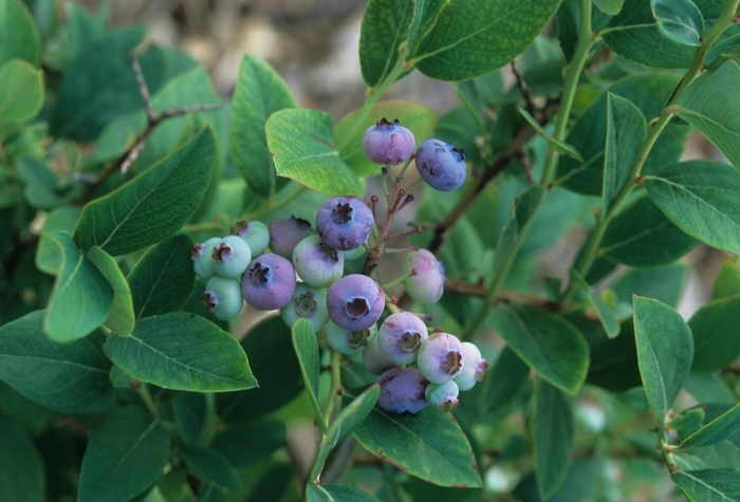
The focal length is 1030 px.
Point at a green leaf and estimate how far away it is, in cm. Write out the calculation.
Pixel: (182, 354)
Endpoints: (106, 341), (248, 367)
Span in the image = √((248 - 106)² + (367 - 341)²) = 144 px
Real span ≈ 3.6 cm
Distance = focal length × real span / span in the image = 1030 × 3.6 / 144 = 25.8 cm
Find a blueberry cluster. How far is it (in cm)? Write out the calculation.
Pixel: (353, 298)
Endpoints: (239, 222), (482, 374)
Span in the image = √((482 - 239)² + (374 - 222)²) = 287 px
Real span ≈ 7.2 cm
Distance = focal length × real span / span in the image = 1030 × 7.2 / 287 = 25.8 cm
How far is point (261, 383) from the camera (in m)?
0.335
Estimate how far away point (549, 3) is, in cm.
26.0
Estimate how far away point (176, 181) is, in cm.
25.2
